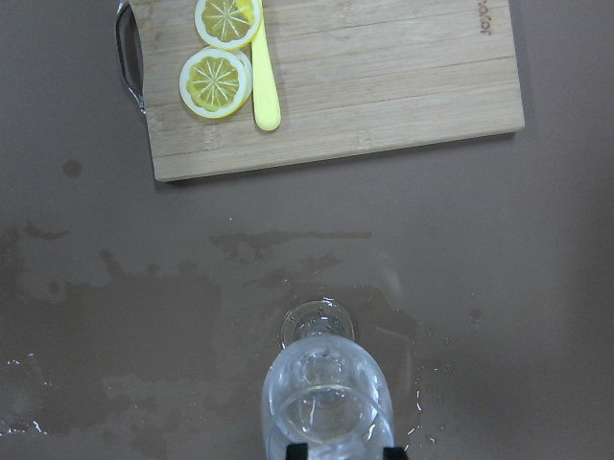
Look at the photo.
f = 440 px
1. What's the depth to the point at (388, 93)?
The camera is 389 mm from the point at (388, 93).
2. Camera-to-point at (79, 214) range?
Estimated at 407 mm.
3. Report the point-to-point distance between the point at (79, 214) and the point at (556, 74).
They're about 456 mm apart.
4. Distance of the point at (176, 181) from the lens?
Estimated at 406 mm.
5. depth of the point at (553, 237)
Its depth is about 409 mm.
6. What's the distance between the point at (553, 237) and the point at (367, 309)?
About 183 mm.
